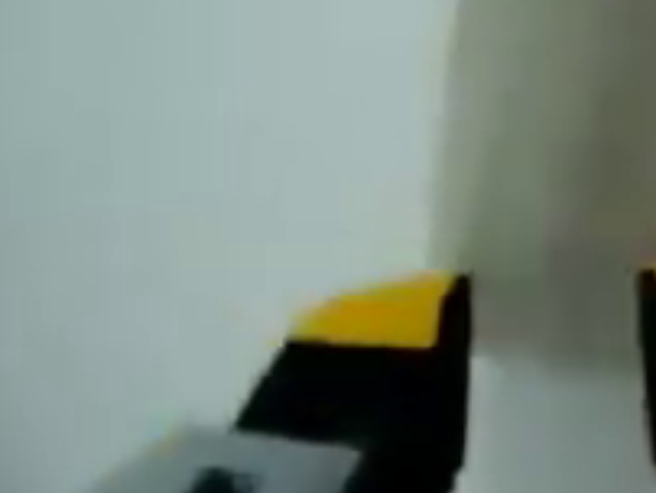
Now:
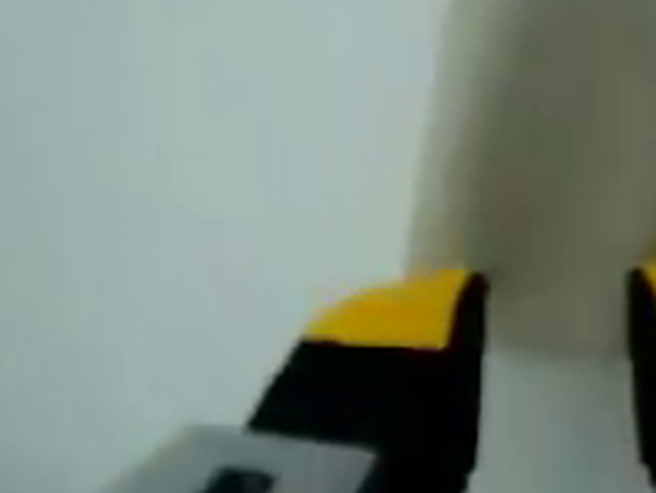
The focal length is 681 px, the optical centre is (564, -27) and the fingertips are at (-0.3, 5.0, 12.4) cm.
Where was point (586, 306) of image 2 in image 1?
[599, 310]
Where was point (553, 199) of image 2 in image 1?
[565, 204]
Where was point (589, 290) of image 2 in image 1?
[602, 294]
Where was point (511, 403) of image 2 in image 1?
[509, 405]
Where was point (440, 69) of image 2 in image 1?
[457, 95]
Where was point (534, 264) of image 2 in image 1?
[544, 270]
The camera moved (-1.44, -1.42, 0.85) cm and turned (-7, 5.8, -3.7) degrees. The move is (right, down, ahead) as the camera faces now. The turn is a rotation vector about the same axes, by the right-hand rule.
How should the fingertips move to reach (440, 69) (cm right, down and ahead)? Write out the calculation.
Match in image 1: (457, 95)
Lens distortion: small
With the camera's turn undone = (457, 95) rotated by (7, -5.8, 3.7) degrees = (382, 3)
Disparity in y = 3 - 69 = -66 px
Pixels from centre = 3 - (-27) = 30 px
Depth = (focal length · move down - pixels from centre · move ahead) / disparity = (681 · (-1.42) - 30 · 0.85) / (-66) = (-967.02 - 25.5) / (-66) = -992.52 / (-66) = 15.0 cm
Right of the camera = (x - centre x) · depth / focal length = (440 - 564) · 15.0 / 681 = -2.7 cm
Down from the camera = (y - centre y) · depth / focal length = (69 - (-27)) · 15.0 / 681 = 2.1 cm
From the fingertips = (right, down, depth) - fingertips = (-2.7, 2.1, 15.0) - (-0.3, 5.0, 12.4) = (-2.4, -2.9, 2.6) cm
Between the fingers? no
